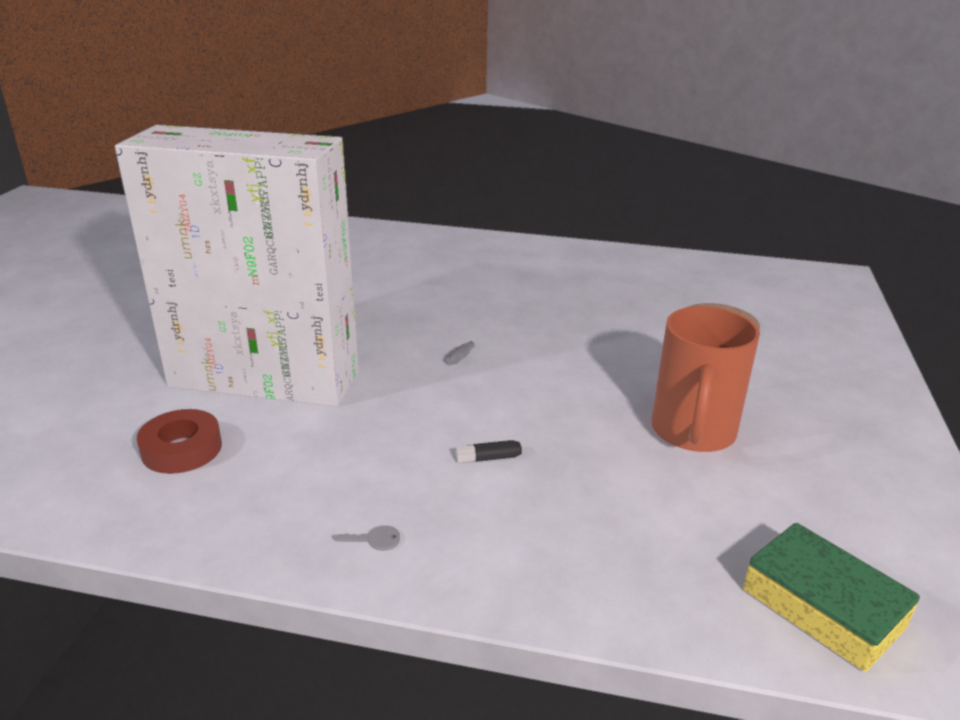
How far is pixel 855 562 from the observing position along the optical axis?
530mm

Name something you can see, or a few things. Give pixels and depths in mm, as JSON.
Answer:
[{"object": "key", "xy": [375, 538], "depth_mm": 580}, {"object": "plug", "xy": [489, 451], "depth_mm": 658}]

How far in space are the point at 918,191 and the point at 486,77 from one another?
106.64 inches

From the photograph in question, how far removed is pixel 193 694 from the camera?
1.386 metres

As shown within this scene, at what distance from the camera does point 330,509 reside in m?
0.610

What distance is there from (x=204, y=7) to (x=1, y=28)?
0.883 metres

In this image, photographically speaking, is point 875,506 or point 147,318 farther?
point 147,318

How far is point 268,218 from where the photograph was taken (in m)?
0.643

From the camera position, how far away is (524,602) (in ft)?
1.756

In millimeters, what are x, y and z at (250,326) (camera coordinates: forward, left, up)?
(700, 200, 29)

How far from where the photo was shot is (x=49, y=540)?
577 mm

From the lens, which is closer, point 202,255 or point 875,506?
point 875,506

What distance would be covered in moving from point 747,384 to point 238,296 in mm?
433

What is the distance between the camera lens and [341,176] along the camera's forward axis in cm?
67.3

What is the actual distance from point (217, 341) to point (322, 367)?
9.7cm

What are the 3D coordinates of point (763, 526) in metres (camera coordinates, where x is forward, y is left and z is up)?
(0.602, -0.212, -0.125)

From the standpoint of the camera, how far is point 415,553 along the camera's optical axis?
1.877ft

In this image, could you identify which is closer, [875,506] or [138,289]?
[875,506]
